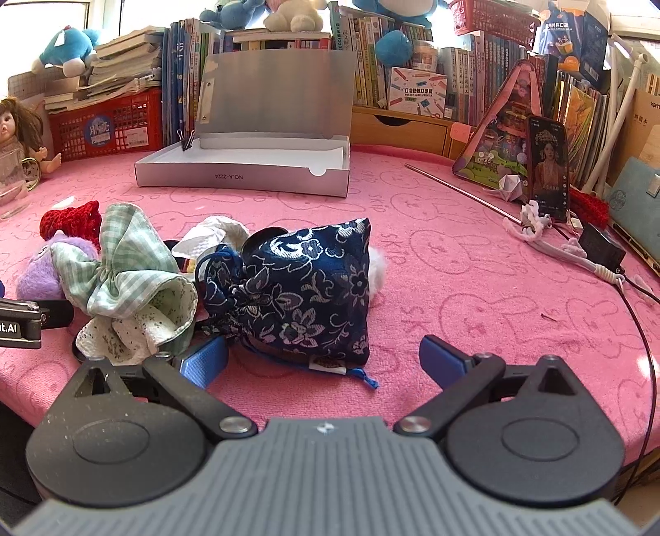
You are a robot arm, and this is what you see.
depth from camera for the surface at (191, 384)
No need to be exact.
roughly 3 inches
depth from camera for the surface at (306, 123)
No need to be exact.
roughly 21 inches
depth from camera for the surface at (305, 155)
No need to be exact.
roughly 20 inches
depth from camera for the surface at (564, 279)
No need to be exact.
roughly 10 inches
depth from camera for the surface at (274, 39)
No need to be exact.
roughly 20 inches
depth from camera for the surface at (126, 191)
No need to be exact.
roughly 14 inches
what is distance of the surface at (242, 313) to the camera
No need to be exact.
roughly 6 inches
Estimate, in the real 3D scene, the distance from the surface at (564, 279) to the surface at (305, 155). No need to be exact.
roughly 17 inches
